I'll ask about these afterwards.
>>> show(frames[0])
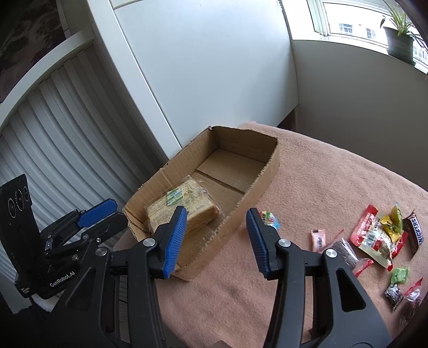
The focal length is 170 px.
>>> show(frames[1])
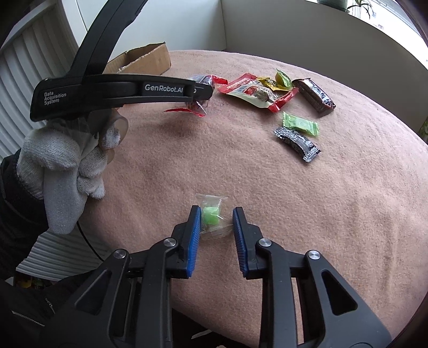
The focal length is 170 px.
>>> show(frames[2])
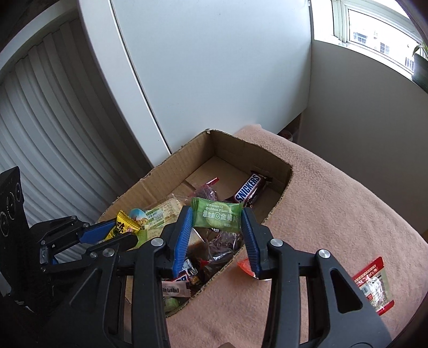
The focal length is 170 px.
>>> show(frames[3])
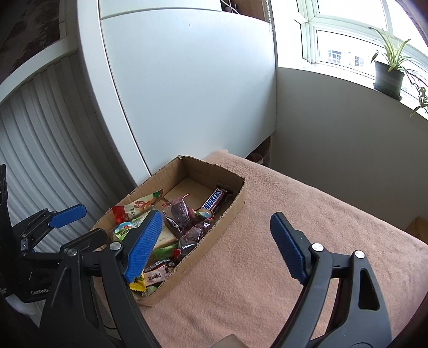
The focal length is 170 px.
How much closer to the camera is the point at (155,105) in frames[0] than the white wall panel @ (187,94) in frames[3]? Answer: 6.5 cm.
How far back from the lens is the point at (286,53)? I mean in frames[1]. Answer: Approximately 54.2 cm.
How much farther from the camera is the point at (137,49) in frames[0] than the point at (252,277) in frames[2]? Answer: 3.5 cm.
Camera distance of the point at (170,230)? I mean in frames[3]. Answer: Approximately 23.6 cm.
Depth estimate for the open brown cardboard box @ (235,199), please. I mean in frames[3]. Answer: Approximately 23.7 cm.
